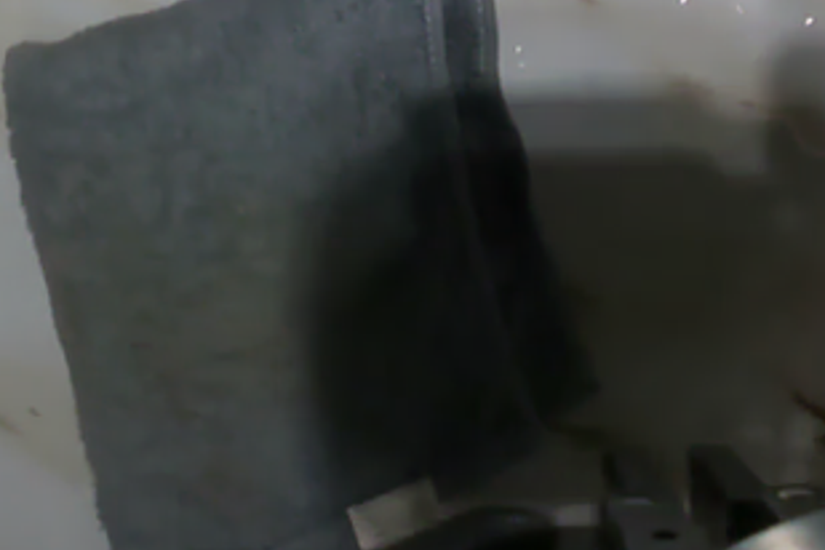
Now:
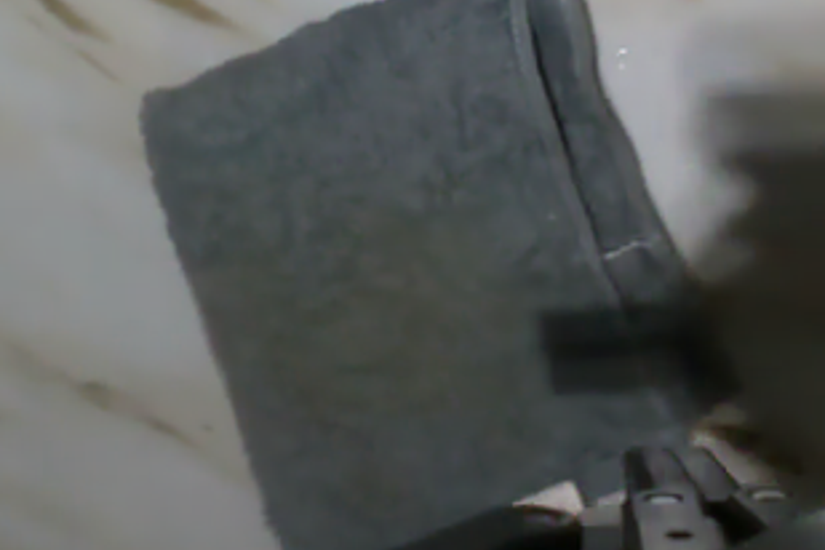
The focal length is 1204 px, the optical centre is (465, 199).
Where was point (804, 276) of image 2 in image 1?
[670, 284]
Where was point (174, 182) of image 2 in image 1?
[40, 144]
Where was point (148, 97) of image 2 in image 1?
[13, 51]
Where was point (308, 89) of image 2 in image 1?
[202, 56]
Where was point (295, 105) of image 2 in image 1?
[186, 72]
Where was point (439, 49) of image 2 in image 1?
[345, 28]
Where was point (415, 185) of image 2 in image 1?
[307, 167]
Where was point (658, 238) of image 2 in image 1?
[533, 239]
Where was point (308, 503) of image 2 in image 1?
[153, 496]
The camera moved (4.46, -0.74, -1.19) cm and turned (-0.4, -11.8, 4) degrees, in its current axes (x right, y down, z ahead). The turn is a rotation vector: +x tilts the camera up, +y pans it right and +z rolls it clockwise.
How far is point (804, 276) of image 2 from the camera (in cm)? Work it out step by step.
In image 1: (670, 284)
Lens distortion: small
Without the rotation = (670, 284) rotated by (0.4, 11.8, -4) degrees = (944, 256)
Disparity in x = 944 - 804 = 140 px
Pixels from centre = 944 - 465 = 479 px
Depth = (focal length * move right - pixels from centre * move ahead) / disparity = (1204 * 4.46 - 479 * (-1.19)) / 140 = (5369.84 - (-570.01)) / 140 = 5939.85 / 140 = 42.4 cm
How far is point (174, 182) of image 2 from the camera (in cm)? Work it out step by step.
In image 1: (40, 144)
Lens distortion: small
Without the rotation = (40, 144) rotated by (0.4, 11.8, -4) degrees = (300, 158)
Disparity in x = 300 - 174 = 126 px
Pixels from centre = 300 - 465 = -165 px
Depth = (focal length * move right - pixels from centre * move ahead) / disparity = (1204 * 4.46 - (-165) * (-1.19)) / 126 = (5369.84 - 196.35) / 126 = 5173.49 / 126 = 41.1 cm
